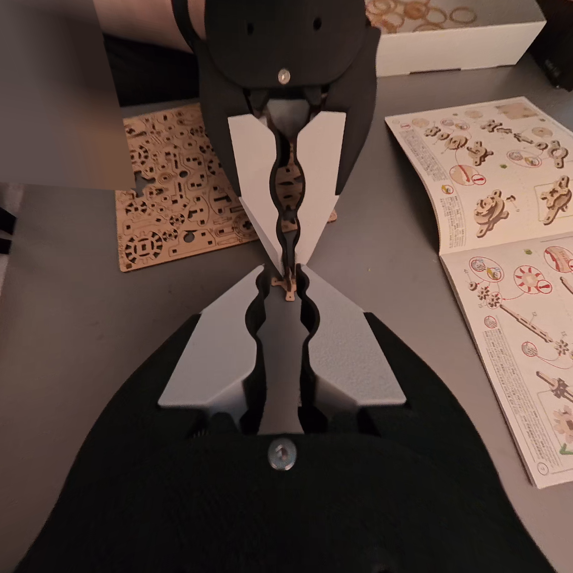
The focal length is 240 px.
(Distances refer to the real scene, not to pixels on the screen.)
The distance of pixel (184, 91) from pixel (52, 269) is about 208 millimeters.
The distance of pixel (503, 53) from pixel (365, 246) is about 253 millimeters.
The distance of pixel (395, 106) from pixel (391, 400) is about 282 millimeters.
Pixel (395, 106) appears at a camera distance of 237 millimeters.
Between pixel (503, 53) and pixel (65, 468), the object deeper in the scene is pixel (503, 53).
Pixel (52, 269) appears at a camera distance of 194 millimeters.
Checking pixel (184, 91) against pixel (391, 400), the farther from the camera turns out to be pixel (184, 91).
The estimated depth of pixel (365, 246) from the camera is 193 millimeters.
